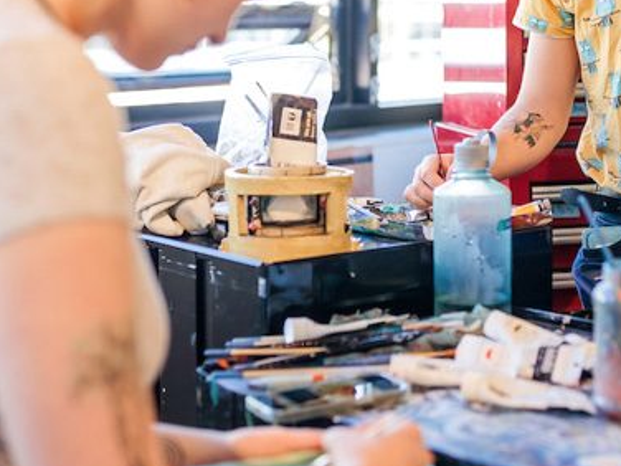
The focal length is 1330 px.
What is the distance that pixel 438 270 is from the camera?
1.78 m

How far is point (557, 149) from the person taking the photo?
2.75 m

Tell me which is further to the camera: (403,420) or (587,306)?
(587,306)

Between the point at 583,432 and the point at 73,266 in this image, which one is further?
the point at 583,432

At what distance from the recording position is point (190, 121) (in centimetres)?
333

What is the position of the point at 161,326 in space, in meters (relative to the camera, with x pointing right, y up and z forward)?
(-0.11, -0.07, 0.97)

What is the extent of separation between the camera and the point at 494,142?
6.62ft

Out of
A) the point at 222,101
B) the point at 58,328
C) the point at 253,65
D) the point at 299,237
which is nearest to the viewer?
the point at 58,328

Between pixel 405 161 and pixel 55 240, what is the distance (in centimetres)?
314

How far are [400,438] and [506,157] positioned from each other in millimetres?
1066

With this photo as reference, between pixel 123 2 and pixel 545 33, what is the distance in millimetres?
1272

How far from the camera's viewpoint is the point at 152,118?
10.9 ft

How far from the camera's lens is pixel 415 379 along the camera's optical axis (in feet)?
4.56

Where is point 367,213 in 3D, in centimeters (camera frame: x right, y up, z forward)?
(9, 3, 207)

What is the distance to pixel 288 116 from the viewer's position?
178 cm

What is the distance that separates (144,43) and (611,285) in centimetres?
52

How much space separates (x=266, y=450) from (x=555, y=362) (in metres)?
0.37

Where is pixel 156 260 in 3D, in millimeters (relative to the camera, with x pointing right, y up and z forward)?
(-224, -39, 1953)

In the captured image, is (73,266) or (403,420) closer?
(73,266)

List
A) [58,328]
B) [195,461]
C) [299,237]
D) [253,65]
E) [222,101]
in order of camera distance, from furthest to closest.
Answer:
[222,101], [253,65], [299,237], [195,461], [58,328]

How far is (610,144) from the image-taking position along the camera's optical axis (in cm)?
203

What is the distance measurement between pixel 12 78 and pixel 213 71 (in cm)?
277

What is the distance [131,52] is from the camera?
1012 millimetres
